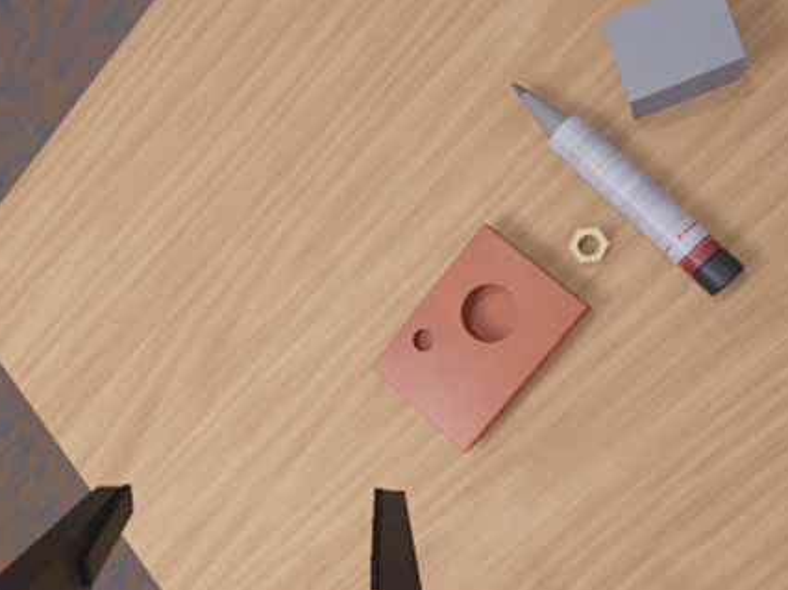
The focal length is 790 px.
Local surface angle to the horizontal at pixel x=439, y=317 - 0 deg
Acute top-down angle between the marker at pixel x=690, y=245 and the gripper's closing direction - 45 deg
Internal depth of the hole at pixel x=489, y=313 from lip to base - 1.3 cm
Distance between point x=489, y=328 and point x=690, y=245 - 8.4 cm
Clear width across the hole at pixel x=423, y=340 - 0.9 cm
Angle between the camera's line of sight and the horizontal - 69 deg
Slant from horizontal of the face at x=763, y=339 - 0 deg
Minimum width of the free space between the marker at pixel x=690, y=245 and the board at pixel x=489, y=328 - 3.3 cm
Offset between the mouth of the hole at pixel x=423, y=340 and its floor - 0.7 cm
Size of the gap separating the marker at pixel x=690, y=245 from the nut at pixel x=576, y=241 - 1.0 cm
